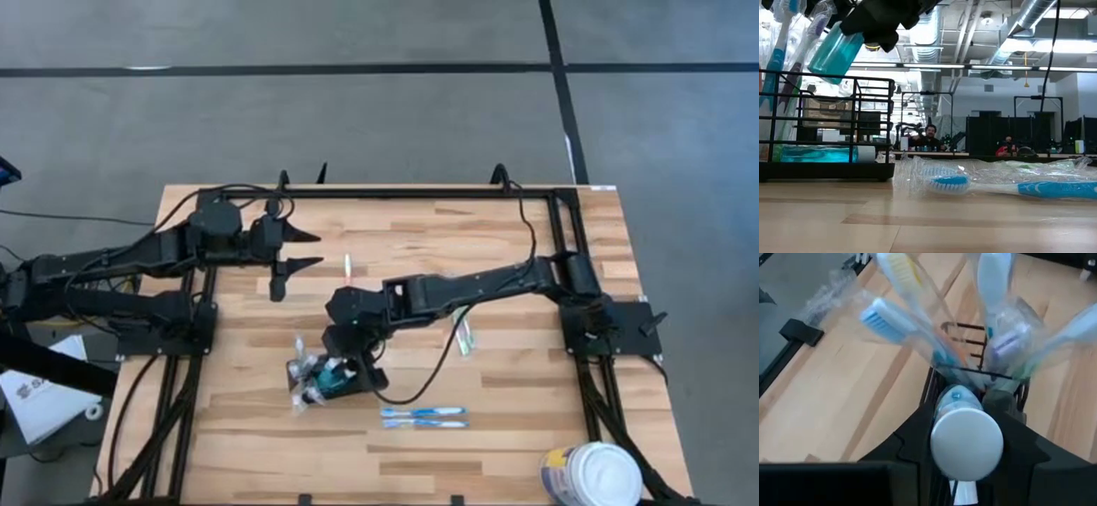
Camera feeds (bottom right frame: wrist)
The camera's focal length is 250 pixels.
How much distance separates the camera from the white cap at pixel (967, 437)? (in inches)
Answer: About 3 in
